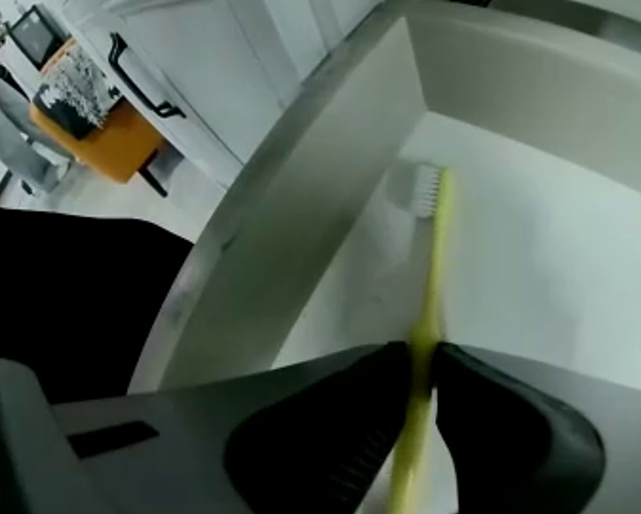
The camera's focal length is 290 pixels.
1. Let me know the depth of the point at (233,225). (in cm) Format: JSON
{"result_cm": 9.4}
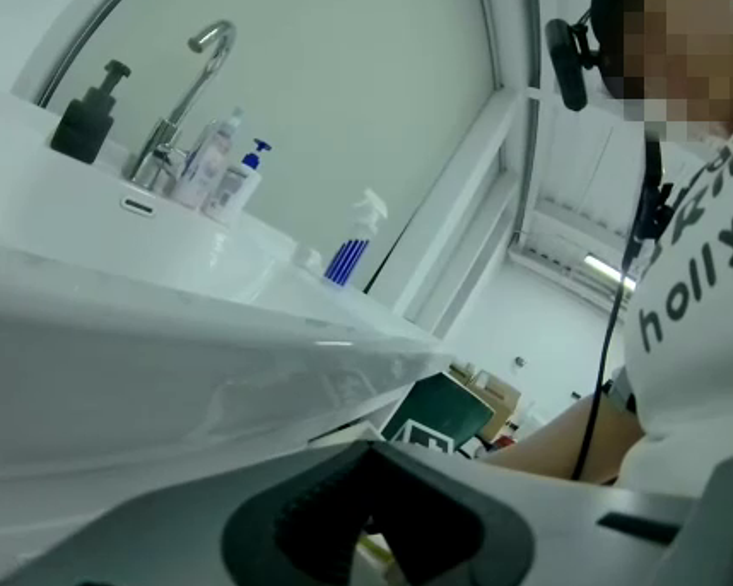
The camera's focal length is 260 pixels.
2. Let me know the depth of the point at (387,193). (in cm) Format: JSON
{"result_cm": 123.3}
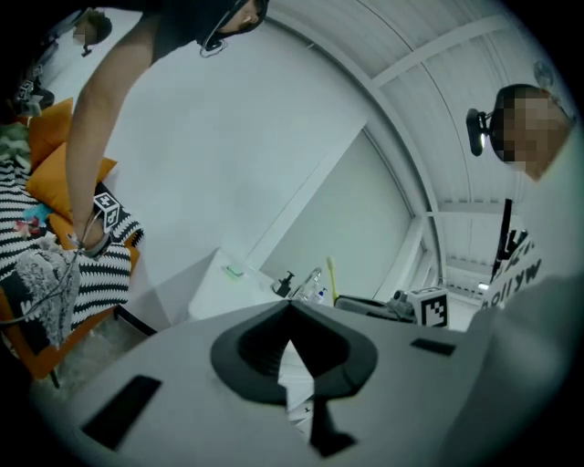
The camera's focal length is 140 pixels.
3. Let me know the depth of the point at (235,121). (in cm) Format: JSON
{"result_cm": 61.5}
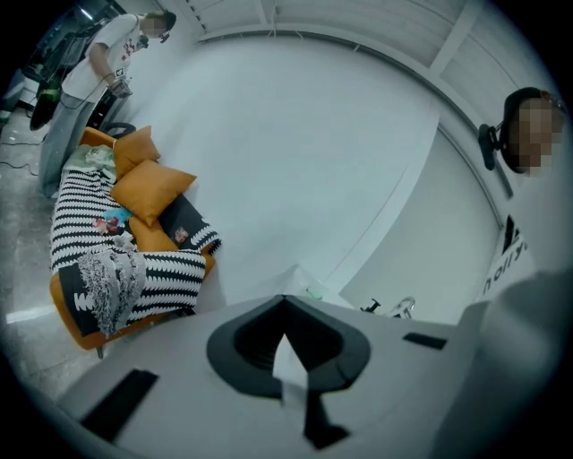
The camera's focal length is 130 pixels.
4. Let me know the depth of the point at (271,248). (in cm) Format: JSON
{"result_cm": 64.3}
